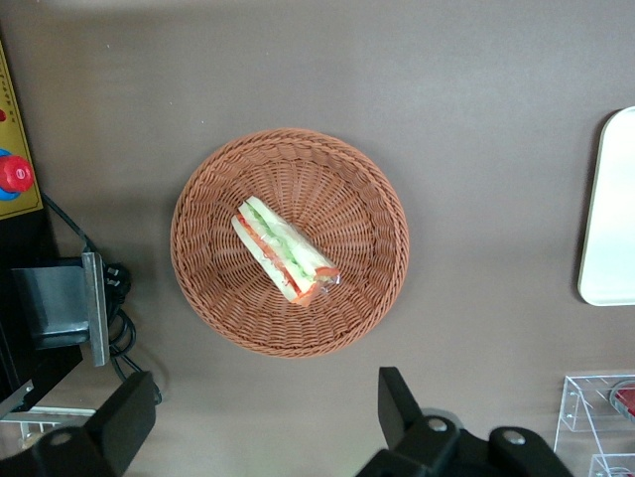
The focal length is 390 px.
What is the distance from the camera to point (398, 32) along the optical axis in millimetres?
455

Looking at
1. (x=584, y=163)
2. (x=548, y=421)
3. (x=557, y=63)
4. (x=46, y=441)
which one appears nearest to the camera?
(x=46, y=441)

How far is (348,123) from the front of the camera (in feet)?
1.589

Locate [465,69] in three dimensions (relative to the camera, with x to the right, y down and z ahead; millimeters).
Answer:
(177, -212, 465)

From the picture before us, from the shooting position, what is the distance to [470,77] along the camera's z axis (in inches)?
18.42

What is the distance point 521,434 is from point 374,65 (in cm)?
45.4

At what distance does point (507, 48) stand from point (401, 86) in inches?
5.20

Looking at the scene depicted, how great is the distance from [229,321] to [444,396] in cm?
34.8

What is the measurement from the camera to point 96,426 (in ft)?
0.359

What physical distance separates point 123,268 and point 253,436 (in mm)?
334

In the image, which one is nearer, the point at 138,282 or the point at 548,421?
the point at 138,282

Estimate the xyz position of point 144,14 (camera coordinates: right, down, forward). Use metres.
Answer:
(-0.209, -0.271, 0.453)

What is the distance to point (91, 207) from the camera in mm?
518

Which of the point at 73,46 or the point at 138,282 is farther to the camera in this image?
the point at 138,282

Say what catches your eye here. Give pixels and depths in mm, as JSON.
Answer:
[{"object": "sandwich", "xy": [285, 249], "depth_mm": 433}, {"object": "round reddish-brown basket", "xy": [368, 210], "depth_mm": 501}, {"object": "cream tray", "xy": [610, 210], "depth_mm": 506}]

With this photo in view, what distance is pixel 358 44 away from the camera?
0.459 metres

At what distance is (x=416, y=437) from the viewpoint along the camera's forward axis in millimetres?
100

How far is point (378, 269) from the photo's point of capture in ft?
1.693
